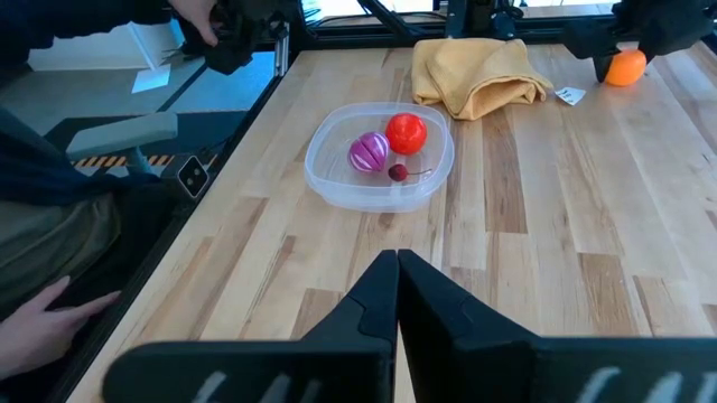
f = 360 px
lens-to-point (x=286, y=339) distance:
337 mm
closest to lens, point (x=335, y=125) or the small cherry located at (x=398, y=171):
The small cherry located at (x=398, y=171)
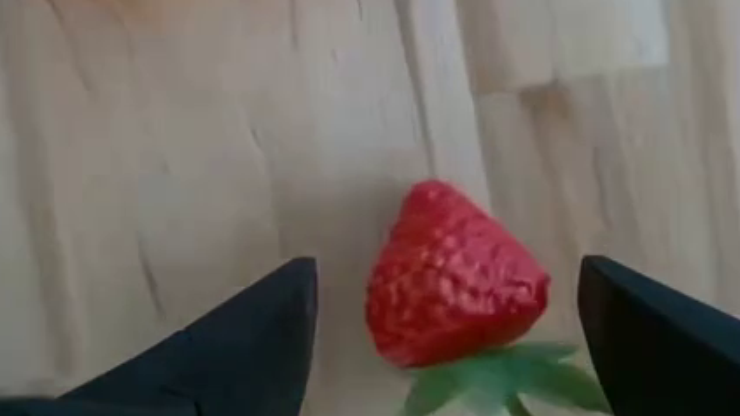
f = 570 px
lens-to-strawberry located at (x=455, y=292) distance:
95 mm
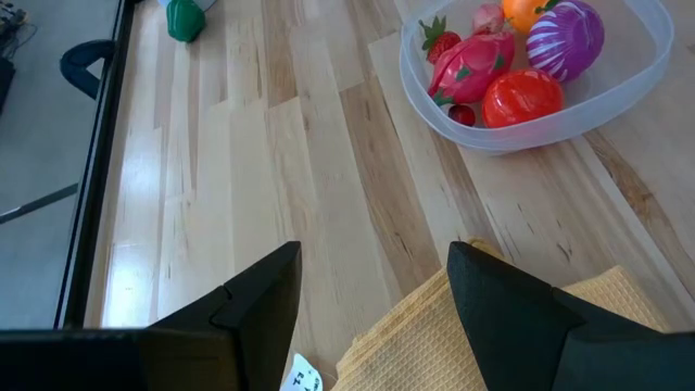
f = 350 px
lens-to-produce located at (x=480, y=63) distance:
274 mm
